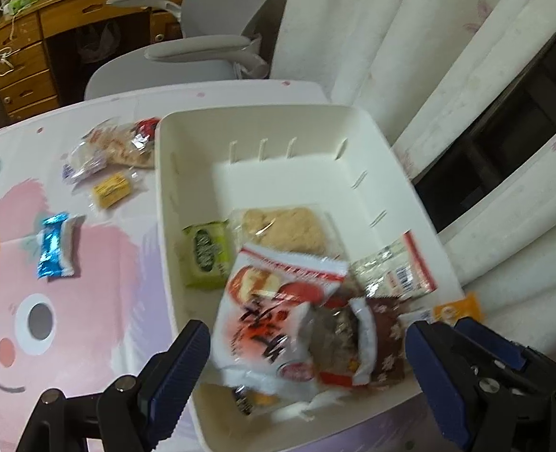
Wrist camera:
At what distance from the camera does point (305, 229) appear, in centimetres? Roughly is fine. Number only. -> 30
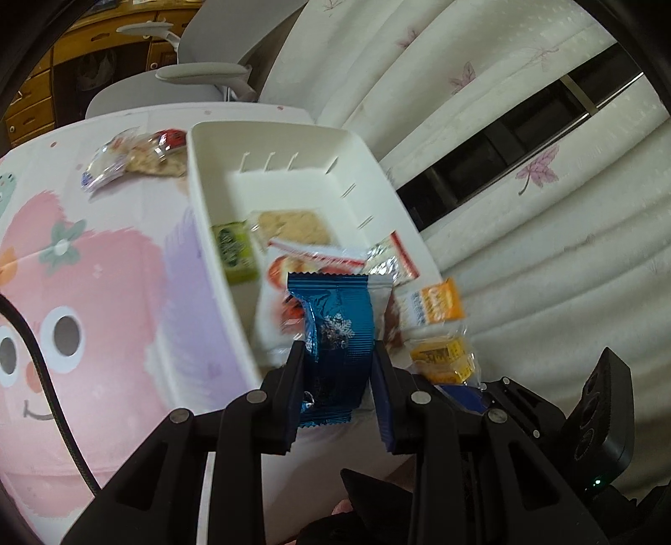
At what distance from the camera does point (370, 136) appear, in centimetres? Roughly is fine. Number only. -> 37
